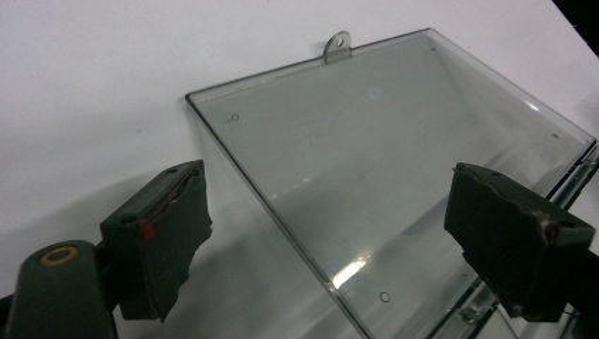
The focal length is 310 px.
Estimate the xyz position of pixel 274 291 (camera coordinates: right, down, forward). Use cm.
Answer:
(-1.0, 4.7, 11.8)

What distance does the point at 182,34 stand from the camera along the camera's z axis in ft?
0.473

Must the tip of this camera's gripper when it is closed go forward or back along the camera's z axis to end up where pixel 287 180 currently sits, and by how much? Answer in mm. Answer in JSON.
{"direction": "forward", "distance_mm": 23}

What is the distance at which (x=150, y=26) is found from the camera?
0.139 metres

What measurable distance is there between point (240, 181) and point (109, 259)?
0.224ft

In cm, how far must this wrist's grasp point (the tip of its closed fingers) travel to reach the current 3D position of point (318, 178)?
3.0

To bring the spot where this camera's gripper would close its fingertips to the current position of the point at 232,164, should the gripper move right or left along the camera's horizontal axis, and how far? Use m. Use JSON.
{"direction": "left", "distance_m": 0.038}

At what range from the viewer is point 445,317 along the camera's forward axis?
141 mm

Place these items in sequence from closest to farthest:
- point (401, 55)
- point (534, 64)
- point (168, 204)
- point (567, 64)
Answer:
1. point (168, 204)
2. point (401, 55)
3. point (534, 64)
4. point (567, 64)

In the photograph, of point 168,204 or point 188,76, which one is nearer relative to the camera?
point 168,204

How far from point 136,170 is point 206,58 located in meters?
0.063

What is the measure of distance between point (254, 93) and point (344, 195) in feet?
0.212

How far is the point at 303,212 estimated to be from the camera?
0.441 ft

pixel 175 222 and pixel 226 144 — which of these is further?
pixel 226 144

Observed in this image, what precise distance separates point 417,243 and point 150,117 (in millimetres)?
134

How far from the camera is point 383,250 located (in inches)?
5.60

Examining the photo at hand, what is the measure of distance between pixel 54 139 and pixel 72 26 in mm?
52

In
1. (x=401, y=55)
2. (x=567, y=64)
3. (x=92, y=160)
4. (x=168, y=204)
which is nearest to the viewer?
(x=168, y=204)

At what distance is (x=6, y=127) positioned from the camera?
10.5cm

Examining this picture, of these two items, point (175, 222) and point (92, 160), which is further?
point (92, 160)

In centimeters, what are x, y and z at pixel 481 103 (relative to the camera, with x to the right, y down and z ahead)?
(12.8, -4.7, 21.6)

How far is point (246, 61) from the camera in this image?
0.152m

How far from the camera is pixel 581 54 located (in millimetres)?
318

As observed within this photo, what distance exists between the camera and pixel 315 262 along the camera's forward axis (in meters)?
0.128

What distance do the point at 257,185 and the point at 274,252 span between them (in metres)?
0.028

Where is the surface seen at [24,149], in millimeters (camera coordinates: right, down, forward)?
(-94, -7, 104)

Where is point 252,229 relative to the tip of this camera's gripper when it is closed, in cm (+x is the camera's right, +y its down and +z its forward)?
(-2.9, 1.7, 1.0)
